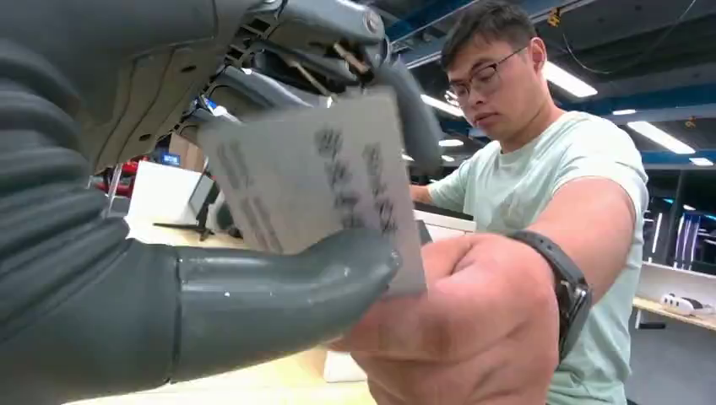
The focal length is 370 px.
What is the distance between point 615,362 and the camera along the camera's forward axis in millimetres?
640

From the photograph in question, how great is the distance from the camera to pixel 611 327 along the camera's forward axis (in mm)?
619

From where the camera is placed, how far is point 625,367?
0.643 meters

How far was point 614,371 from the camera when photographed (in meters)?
0.647

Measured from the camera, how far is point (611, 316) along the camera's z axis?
61.4 cm

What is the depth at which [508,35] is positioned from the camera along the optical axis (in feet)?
1.943

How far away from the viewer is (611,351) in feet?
2.066
